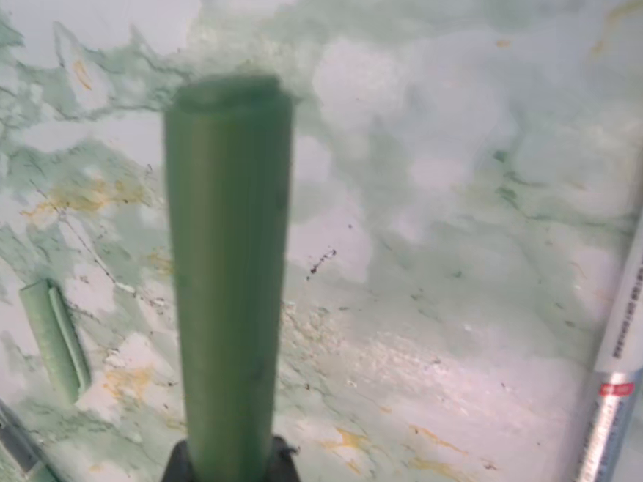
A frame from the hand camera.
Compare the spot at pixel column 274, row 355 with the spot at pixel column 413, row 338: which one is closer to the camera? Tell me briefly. The nearer one is the spot at pixel column 274, row 355.
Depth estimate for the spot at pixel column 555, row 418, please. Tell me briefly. Around 16.7 centimetres.
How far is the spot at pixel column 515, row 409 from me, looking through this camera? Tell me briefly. About 16.9 centimetres from the camera.
